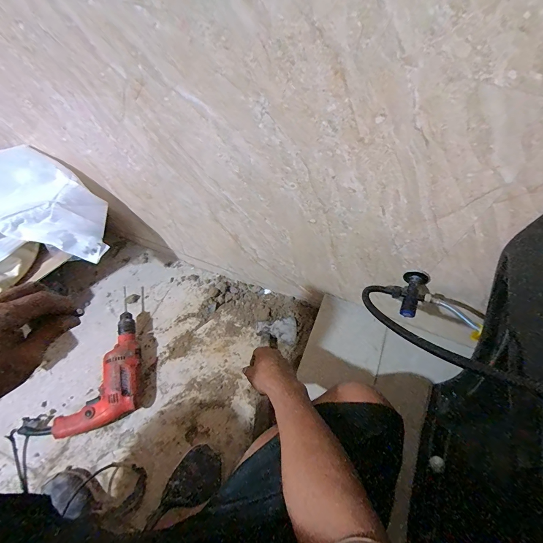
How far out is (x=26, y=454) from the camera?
0.656 metres

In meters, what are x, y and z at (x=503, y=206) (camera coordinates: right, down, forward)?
(0.325, -0.091, 0.426)

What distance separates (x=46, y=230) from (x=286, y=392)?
2.009 feet

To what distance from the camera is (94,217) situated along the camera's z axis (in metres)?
0.721

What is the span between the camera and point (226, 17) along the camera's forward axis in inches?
14.41

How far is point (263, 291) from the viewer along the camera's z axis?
867 millimetres

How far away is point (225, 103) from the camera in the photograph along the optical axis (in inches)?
17.86

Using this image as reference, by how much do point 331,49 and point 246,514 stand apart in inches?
23.79

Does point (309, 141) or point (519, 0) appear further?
point (309, 141)

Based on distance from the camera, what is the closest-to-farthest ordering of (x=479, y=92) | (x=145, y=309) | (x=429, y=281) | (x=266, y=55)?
(x=479, y=92)
(x=266, y=55)
(x=429, y=281)
(x=145, y=309)

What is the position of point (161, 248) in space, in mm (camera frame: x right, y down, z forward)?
(-336, -70, 928)

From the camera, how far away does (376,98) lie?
1.245ft

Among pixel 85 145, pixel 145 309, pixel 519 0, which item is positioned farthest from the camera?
pixel 145 309

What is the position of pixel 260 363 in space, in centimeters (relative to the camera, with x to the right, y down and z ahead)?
(-2.0, 16.6, 54.9)

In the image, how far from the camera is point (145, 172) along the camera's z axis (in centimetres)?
66.9

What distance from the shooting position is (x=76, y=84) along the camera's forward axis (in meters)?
0.538

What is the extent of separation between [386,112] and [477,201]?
0.186 m

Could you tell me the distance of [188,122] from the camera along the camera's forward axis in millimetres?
510

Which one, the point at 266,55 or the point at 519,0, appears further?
the point at 266,55

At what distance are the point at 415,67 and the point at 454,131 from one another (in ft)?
0.303

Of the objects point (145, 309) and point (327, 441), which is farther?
point (145, 309)

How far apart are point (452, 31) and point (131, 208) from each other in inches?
28.52

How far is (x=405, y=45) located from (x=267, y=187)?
11.47 inches
